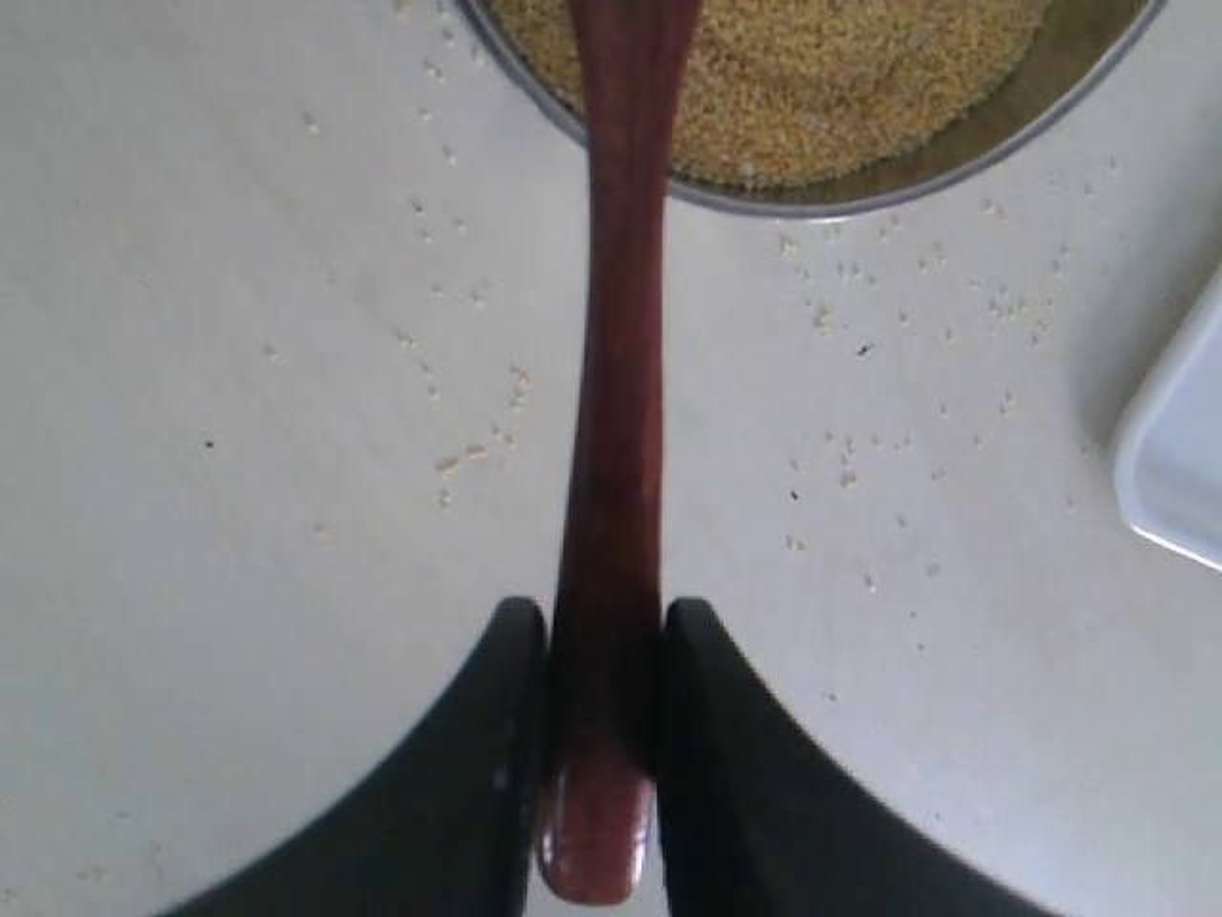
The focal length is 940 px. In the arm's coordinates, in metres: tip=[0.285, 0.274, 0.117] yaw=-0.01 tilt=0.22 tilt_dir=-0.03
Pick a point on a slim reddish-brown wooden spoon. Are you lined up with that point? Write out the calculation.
Slim reddish-brown wooden spoon: pixel (596, 803)
Going straight down, the gripper lands at: (603, 667)
Offset right in the picture ≈ -0.004 m
Offset up in the picture ≈ -0.004 m
Picture right, in the arm's axes = (cos(yaw), sin(yaw)) = (cos(-0.01), sin(-0.01)) = (1.000, -0.010)
Picture up, in the arm's axes = (-sin(yaw), cos(yaw)) = (0.010, 1.000)
Move = offset right * picture right + offset up * picture up = -0.004 * (1.000, -0.010) + (-0.004) * (0.010, 1.000) = (-0.004, -0.004) m
Target = tip + move = (0.285, 0.274) + (-0.004, -0.004) = (0.281, 0.270) m
Distance to move = sqrt((-0.004)^2 + (-0.004)^2) = 0.006 m
Lined up (within 0.02 m)? 0.006 < 0.02, so yes
